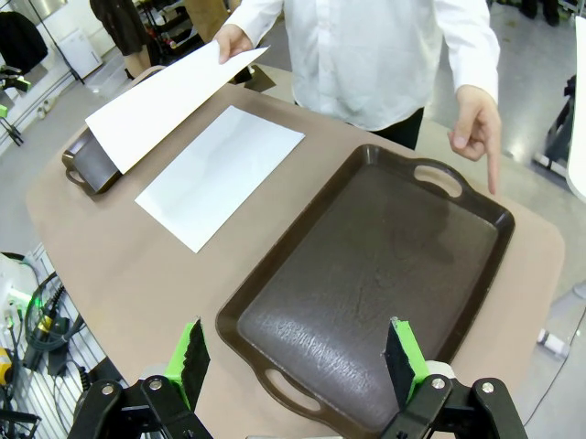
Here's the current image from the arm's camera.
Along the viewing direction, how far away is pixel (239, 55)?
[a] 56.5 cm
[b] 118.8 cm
a
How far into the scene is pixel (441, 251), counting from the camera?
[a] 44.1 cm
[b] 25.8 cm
a
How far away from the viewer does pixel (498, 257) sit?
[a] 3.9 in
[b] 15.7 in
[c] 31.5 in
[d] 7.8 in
b
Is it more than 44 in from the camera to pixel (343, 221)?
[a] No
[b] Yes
a
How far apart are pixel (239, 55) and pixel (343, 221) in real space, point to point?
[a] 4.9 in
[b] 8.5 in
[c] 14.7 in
c
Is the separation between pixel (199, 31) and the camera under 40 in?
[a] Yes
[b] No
b
